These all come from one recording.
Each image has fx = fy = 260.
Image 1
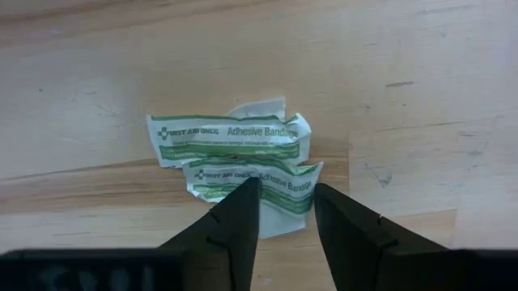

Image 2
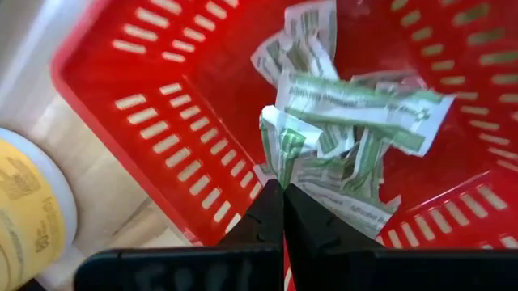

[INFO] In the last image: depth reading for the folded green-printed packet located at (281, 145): 0.105 m
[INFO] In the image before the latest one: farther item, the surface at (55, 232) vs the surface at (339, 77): the surface at (55, 232)
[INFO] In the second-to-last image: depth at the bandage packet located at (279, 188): 0.106 m
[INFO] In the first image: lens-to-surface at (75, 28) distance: 0.085 m
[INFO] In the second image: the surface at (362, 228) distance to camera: 0.119 m
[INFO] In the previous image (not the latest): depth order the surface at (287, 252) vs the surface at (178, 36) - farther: the surface at (287, 252)
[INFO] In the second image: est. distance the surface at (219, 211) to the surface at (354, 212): 0.060 m
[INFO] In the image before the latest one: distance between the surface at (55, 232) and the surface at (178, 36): 0.104 m
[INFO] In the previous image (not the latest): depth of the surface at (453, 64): 0.092 m
